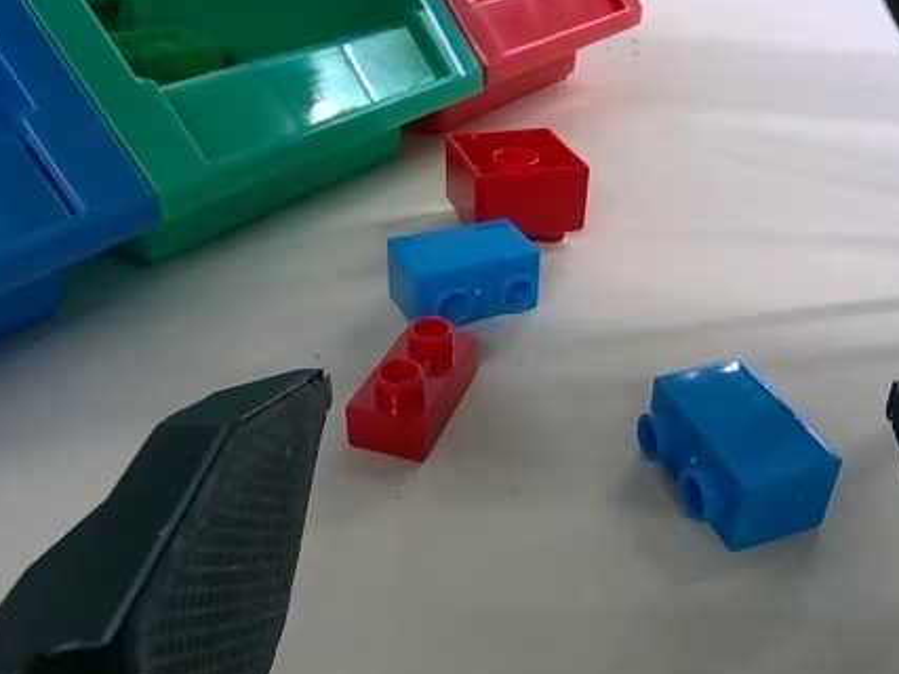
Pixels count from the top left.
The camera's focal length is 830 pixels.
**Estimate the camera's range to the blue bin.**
6.1 inches

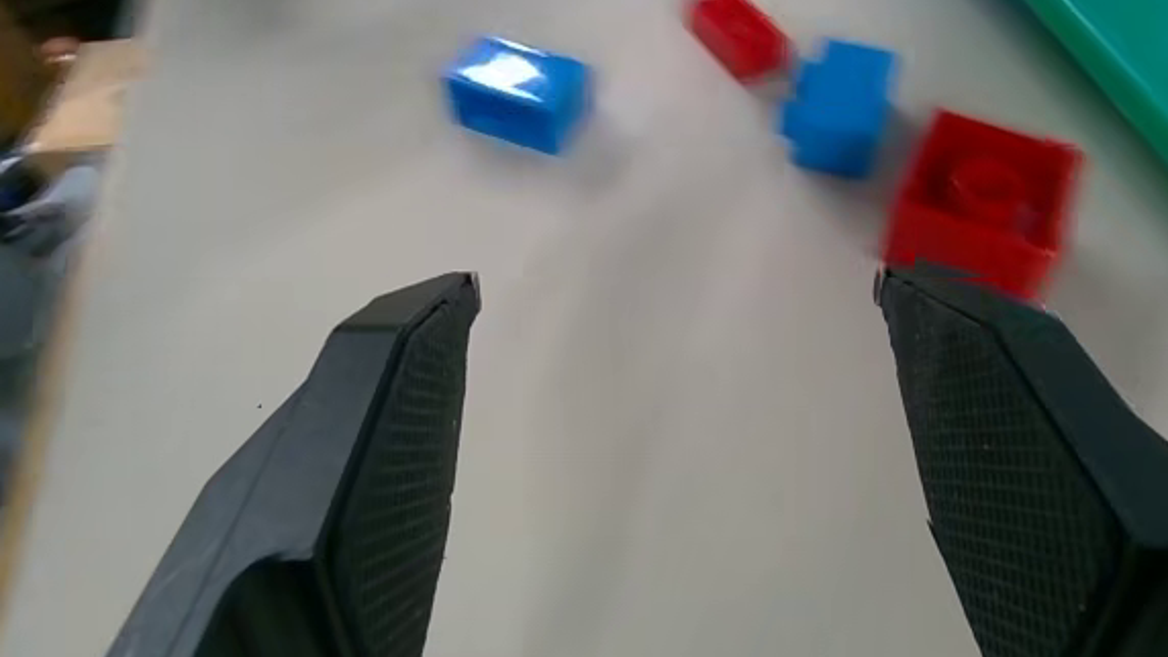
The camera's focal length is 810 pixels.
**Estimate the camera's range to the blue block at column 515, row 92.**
8.0 inches

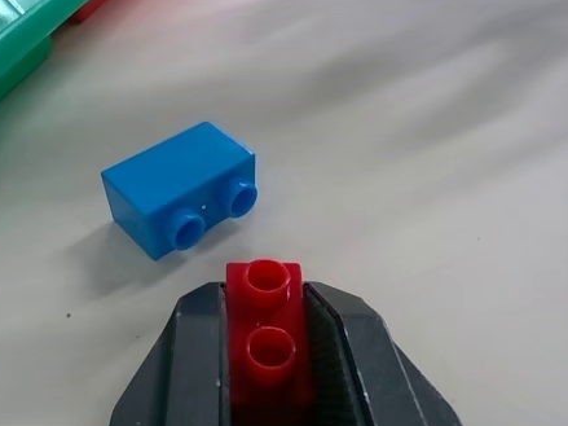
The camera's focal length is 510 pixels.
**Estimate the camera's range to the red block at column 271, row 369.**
3.1 inches

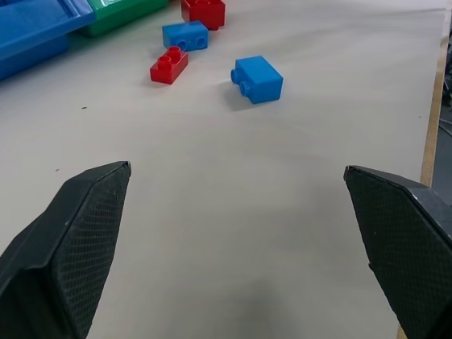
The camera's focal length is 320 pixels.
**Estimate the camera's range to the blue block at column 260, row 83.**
7.7 inches

